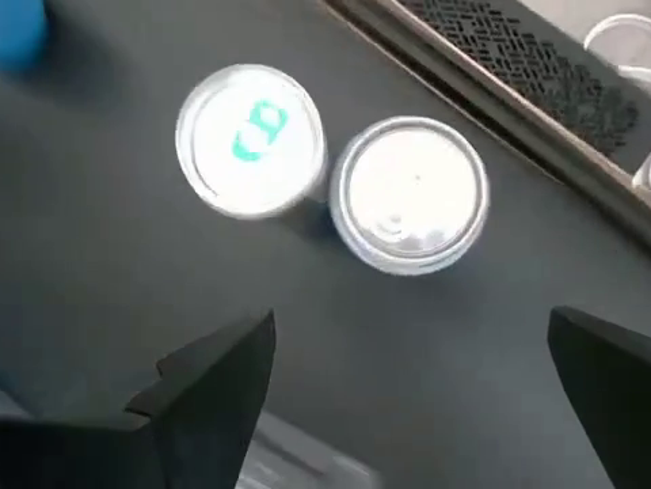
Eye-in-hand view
1. Which direction, left or right, should a viewer glance to move from the plain silver can near (408,194) over to the blue-tabbed can near (250,143) in this picture?
(A) left
(B) right
A
2. Someone told to hand over the left one of the plain silver can near (408,194) and the blue-tabbed can near (250,143), as seen in this photo, gives the plain silver can near (408,194). Was that wrong?
(A) no
(B) yes
B
